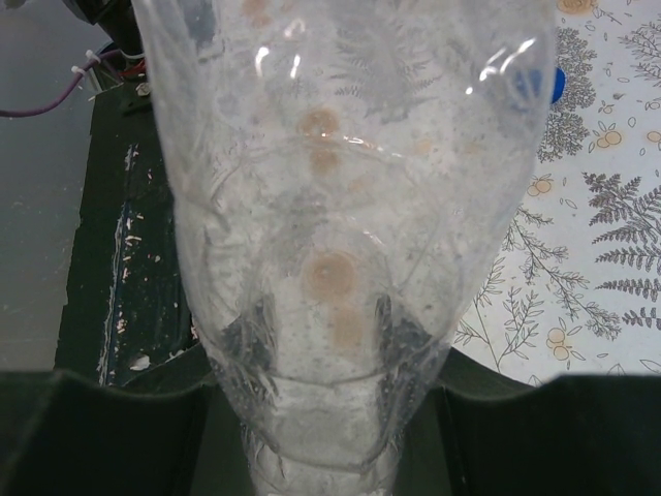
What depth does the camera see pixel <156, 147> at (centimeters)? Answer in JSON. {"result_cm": 41.9}
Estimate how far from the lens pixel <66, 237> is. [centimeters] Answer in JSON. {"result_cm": 40.1}
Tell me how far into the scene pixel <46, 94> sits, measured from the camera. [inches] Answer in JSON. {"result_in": 20.3}
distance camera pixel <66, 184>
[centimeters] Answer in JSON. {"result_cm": 43.3}
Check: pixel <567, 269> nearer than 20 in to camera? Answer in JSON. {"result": true}
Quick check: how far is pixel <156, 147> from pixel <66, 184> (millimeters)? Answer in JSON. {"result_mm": 111}
